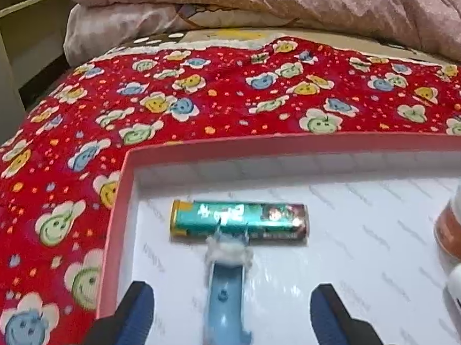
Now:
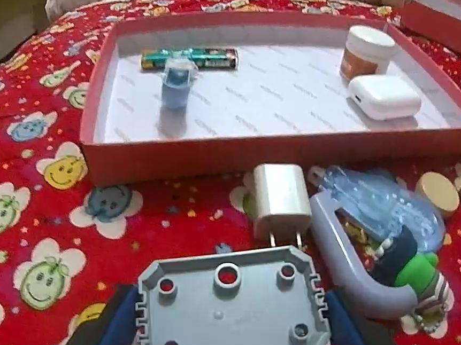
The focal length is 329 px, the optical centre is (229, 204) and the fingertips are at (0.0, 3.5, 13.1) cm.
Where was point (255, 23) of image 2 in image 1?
[331, 150]
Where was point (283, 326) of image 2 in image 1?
out of view
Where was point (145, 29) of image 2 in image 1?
[174, 158]
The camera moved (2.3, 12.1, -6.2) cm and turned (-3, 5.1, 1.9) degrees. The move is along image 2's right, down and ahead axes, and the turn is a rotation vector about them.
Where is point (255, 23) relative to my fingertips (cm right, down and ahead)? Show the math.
Same point in image 1: (331, 150)
Lens distortion: too large to triangulate
Depth ≈ 27.3 cm
Right of the camera ≈ 2.5 cm
Down from the camera ≈ -17.0 cm
Offset = (right, down, depth) − fingertips = (2.5, -17.0, 27.3) − (0.0, 3.5, 13.1) = (2.5, -20.5, 14.2) cm
Would closing now pinch that exact spot? no
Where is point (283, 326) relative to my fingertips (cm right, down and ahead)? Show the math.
Same point in image 1: out of view, so can't triangulate
Depth ≈ 11.1 cm
Right of the camera ≈ 1.9 cm
Down from the camera ≈ 4.4 cm
Offset = (right, down, depth) − fingertips = (1.9, 4.4, 11.1) − (0.0, 3.5, 13.1) = (1.9, 0.9, -2.0) cm
Would closing now pinch that exact spot? yes
